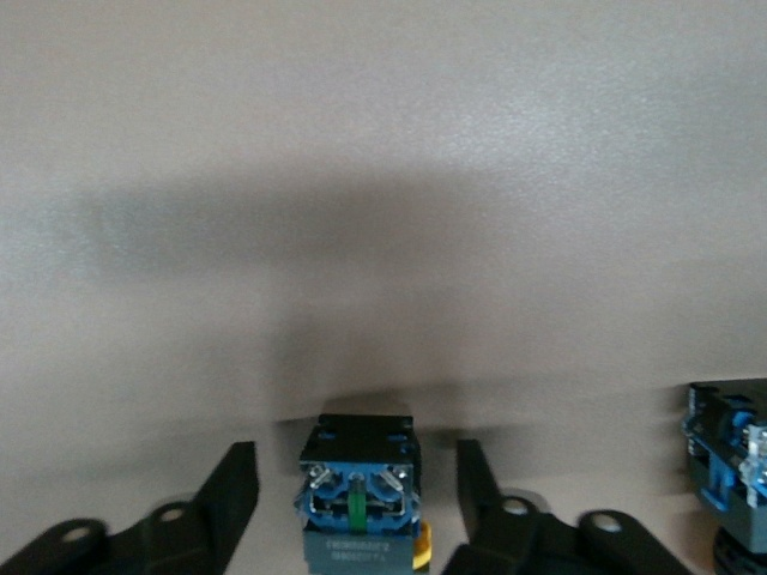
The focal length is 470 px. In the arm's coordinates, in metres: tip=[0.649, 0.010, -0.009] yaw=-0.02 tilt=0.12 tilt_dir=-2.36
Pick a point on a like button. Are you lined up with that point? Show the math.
Like button: at (358, 498)
Where the gripper would land: (355, 458)
Offset right in the image ≈ 0.006 m
Offset up in the image ≈ 0.009 m (as if seen from straight overhead; perspective puts the point's pixel below the landing spot)
Image right, in the arm's axes = (cos(yaw), sin(yaw)) = (cos(-0.02), sin(-0.02)) = (1.000, -0.020)
Image up, in the arm's axes = (-sin(yaw), cos(yaw)) = (0.020, 1.000)
Move = offset right · image right + offset up · image up = 0.006 · (1.000, -0.020) + 0.009 · (0.020, 1.000) = (0.006, 0.009) m
New position = tip + move = (0.649, 0.010) + (0.006, 0.009) = (0.655, 0.019) m
Distance to move = √(0.006² + 0.009²) = 0.011 m
Lined up (within 0.02 m)? 0.011 < 0.02, so yes
